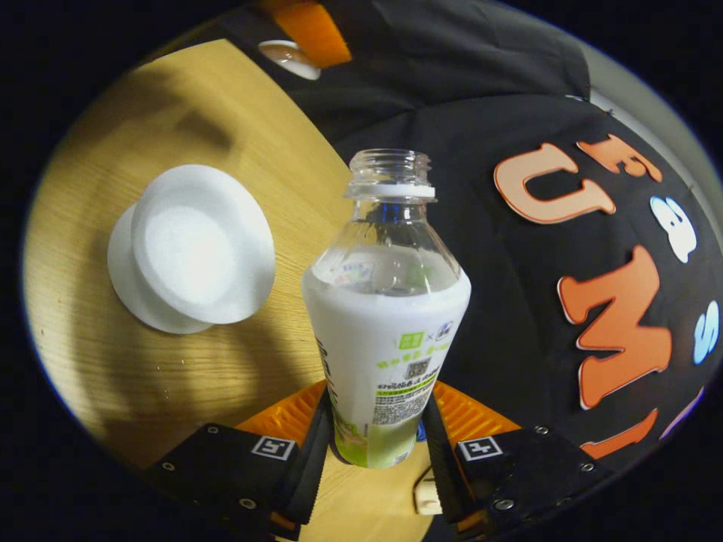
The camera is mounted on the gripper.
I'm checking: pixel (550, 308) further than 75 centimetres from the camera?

No

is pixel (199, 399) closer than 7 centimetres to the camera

No

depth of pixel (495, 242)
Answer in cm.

Approx. 49.0 centimetres

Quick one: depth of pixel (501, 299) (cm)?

Approx. 45.3 centimetres

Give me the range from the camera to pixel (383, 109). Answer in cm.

Approx. 63.4 centimetres

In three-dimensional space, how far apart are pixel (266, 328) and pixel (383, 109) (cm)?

Approx. 81.6 centimetres

